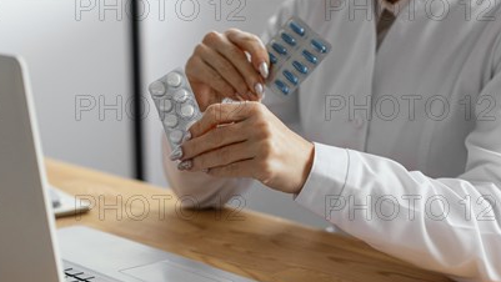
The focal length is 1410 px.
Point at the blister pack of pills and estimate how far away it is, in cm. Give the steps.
Position in the image: (175, 105)
Edges: (169, 71), (180, 144)
Apparent size = √((180 − 169)² + (144 − 71)²) = 74 px
Real size ≈ 8.9 cm
Depth = focal length × real size / apparent size = 1410 × 8.9 / 74 = 169.6 cm
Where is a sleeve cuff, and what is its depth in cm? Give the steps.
Position in the image: (325, 176)
Edges: (307, 209), (340, 147)
Apparent size = √((340 − 307)² + (209 − 147)²) = 70 px
Real size ≈ 8.1 cm
Depth = focal length × real size / apparent size = 1410 × 8.1 / 70 = 163.2 cm
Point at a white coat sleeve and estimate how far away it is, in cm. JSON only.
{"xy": [489, 175], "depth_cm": 172.0}
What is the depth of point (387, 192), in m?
1.661
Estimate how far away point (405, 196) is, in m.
1.664
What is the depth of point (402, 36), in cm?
197.4
